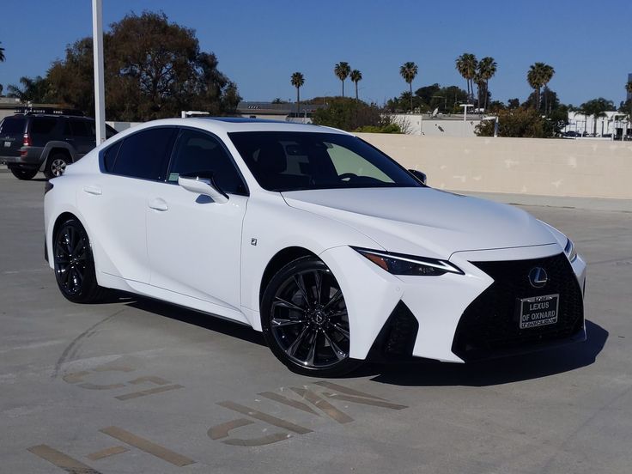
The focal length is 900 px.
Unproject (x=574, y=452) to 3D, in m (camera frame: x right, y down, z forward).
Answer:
(1.31, 1.10, 4.60)

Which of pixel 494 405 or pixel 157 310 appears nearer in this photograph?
pixel 494 405

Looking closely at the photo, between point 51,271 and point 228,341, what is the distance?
3706mm

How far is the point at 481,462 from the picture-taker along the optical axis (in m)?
4.44

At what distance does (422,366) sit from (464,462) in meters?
1.77

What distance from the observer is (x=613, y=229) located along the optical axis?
15203mm

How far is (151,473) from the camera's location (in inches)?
166

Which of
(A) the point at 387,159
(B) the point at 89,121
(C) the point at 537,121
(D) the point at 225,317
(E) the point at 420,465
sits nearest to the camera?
(E) the point at 420,465

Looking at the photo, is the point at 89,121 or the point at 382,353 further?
the point at 89,121

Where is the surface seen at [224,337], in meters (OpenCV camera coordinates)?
(-0.70, 0.77, 6.91)

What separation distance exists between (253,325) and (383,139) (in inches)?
901

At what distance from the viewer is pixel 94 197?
25.0 ft

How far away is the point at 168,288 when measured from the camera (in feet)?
22.5

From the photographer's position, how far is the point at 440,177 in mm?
26578

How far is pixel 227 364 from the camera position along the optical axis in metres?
6.15

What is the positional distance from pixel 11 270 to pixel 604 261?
702 centimetres

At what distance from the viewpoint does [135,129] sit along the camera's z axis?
7695 millimetres

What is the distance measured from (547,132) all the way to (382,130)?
27.6 metres

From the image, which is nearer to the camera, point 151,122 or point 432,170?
point 151,122

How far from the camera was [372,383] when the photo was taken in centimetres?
575

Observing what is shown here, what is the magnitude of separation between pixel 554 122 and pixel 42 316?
73.5 meters

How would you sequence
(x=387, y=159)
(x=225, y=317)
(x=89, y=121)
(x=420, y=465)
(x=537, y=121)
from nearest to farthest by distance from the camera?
(x=420, y=465)
(x=225, y=317)
(x=387, y=159)
(x=89, y=121)
(x=537, y=121)

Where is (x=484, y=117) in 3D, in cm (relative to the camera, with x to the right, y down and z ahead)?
(1382, -981, 7406)
